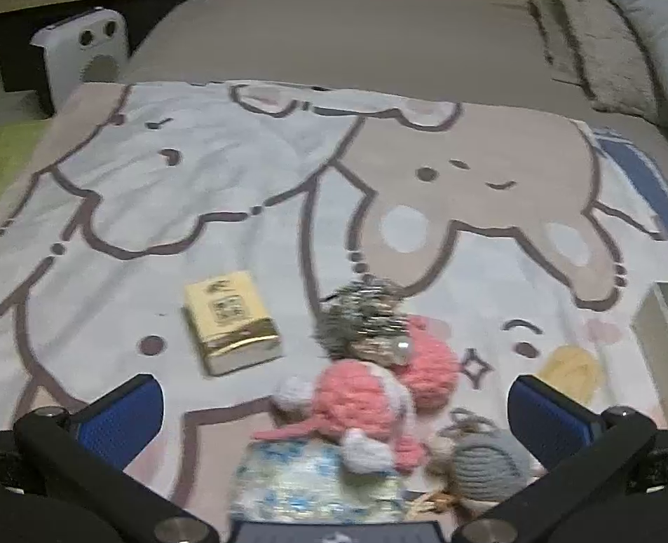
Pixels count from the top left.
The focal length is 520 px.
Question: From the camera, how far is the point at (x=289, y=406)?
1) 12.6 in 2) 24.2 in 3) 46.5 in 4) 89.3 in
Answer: 1)

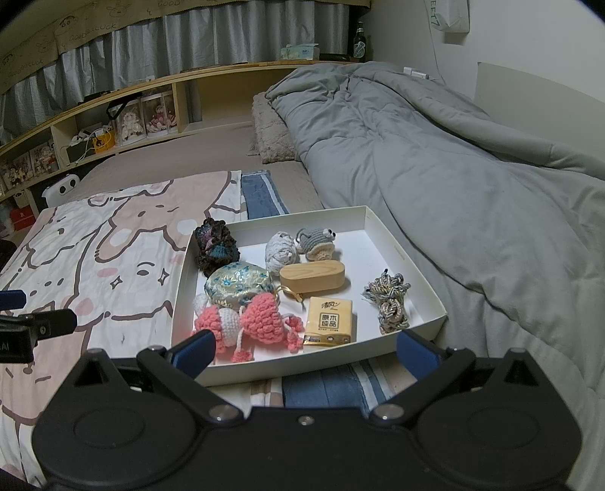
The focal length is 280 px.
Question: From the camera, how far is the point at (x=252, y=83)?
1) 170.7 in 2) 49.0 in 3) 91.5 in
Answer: 2)

